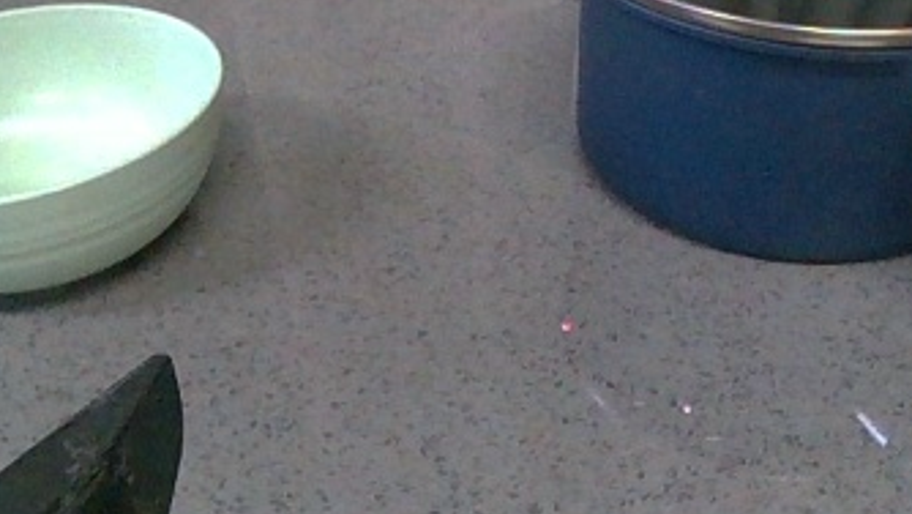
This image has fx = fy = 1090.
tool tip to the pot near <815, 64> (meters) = 0.242
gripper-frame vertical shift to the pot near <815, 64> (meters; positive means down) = 0.072
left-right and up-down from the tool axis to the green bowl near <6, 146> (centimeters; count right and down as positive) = [-20.1, 13.6]
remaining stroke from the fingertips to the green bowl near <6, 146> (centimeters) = 27.5
